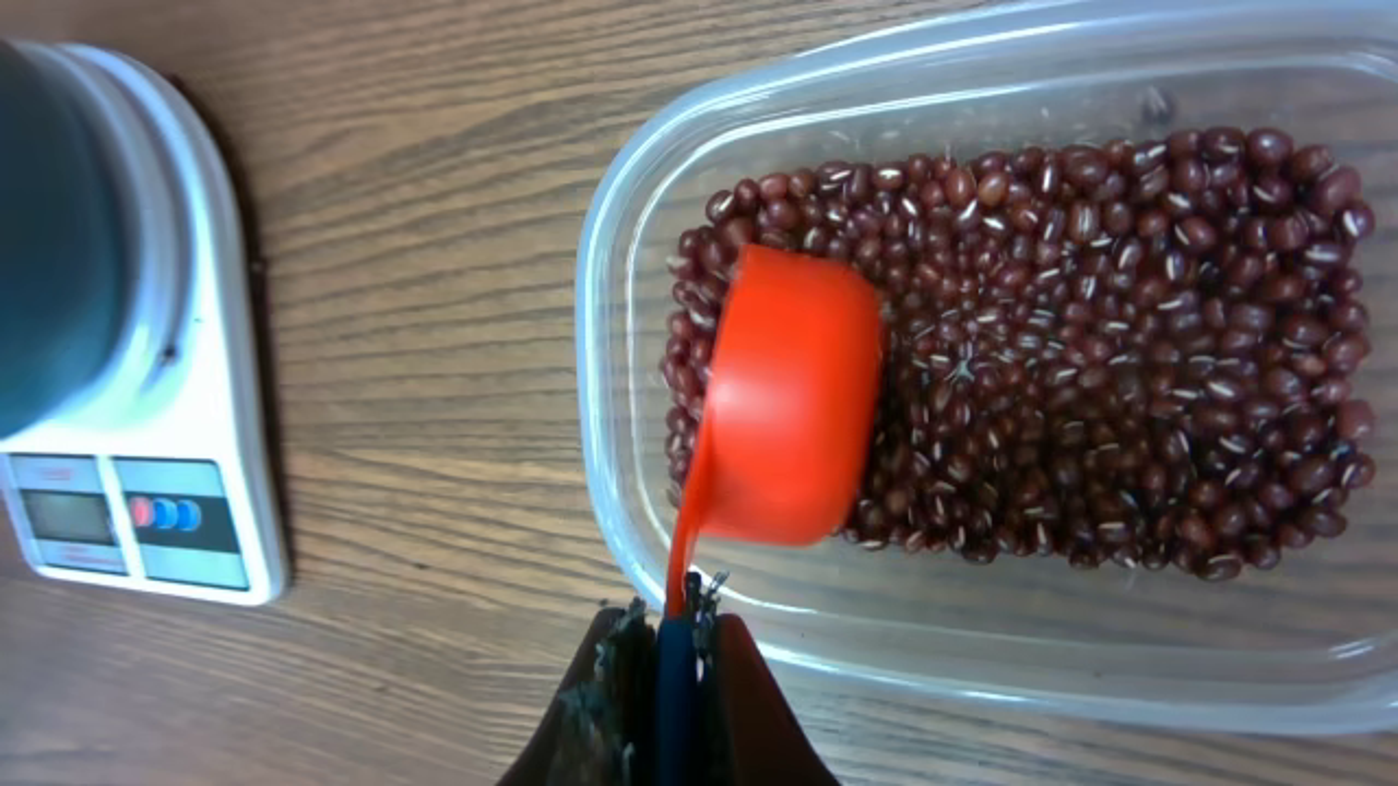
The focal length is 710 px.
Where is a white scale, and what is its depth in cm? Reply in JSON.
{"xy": [134, 477], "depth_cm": 28.5}
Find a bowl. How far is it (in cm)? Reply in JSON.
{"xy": [1259, 653], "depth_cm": 17.2}
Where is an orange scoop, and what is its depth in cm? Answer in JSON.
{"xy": [794, 372], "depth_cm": 13.1}
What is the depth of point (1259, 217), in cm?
13.5
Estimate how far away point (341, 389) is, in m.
0.268
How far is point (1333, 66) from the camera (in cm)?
15.5
